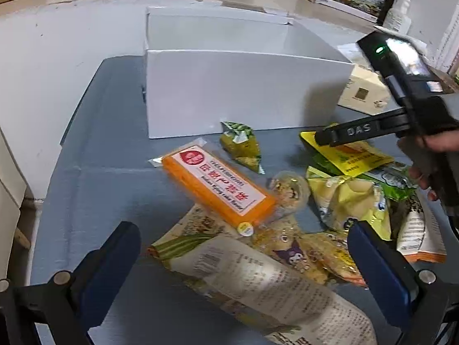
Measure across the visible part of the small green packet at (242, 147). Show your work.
True size ≈ 3.9 cm
Opposite edges: (227, 152), (258, 143)
Apparent size = sqrt((258 - 227)^2 + (152 - 143)^2) = 32 px
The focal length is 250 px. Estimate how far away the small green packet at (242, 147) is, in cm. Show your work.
Distance = focal length * true size / apparent size = 250 * 3.9 / 32 = 30.5 cm
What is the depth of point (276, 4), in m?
0.519
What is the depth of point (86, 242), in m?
0.191
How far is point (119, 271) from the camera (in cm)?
8.2
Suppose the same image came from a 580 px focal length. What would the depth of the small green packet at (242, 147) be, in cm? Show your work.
Distance = focal length * true size / apparent size = 580 * 3.9 / 32 = 70.7 cm
